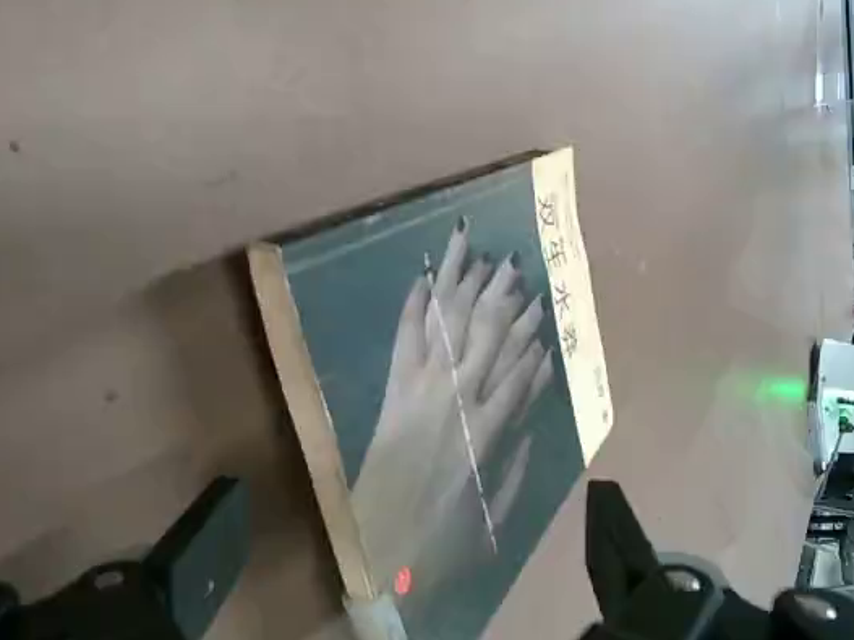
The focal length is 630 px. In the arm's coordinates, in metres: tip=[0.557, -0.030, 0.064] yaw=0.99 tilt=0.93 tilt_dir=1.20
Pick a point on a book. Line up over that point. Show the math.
Book: pixel (430, 320)
Where the gripper would land: (320, 470)
Error right in the image ≈ 0.051 m
Error up in the image ≈ 0.043 m
Image right, in the arm's axes = (cos(yaw), sin(yaw)) = (cos(0.99), sin(0.99)) = (0.549, 0.836)
Image up, in the arm's axes = (-sin(yaw), cos(yaw)) = (-0.836, 0.549)
Move = error right × image right + error up × image up = 0.051 × (0.549, 0.836) + 0.043 × (-0.836, 0.549) = (-0.008, 0.066) m
Goal = tip + move = (0.557, -0.030) + (-0.008, 0.066) = (0.549, 0.036) m
Distance to move = √((-0.008)² + 0.066²) = 0.066 m
Lined up before the move (within 0.02 m)? 0.066 ≥ 0.02, so no
